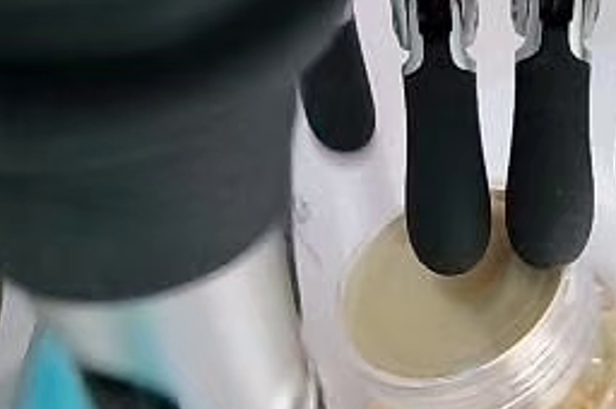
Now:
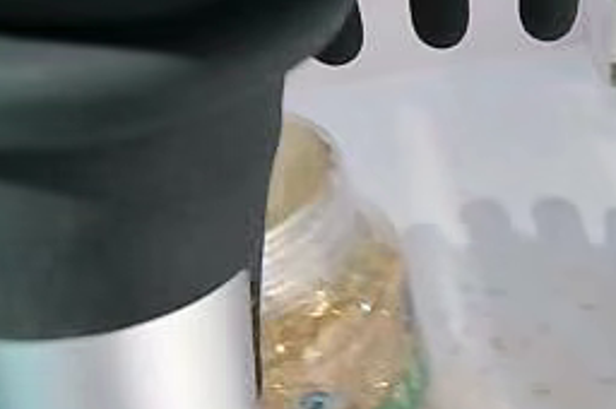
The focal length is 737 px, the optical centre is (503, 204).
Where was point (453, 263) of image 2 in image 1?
out of view
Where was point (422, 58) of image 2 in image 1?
hidden
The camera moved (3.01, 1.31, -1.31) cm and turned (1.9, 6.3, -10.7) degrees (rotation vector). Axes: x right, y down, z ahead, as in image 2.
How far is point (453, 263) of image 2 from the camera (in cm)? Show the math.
Same point in image 1: out of view, so can't triangulate
Depth by eye ≈ 23.1 cm
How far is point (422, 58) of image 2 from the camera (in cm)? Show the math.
Same point in image 1: hidden, so can't triangulate
Depth by eye ≈ 30.1 cm
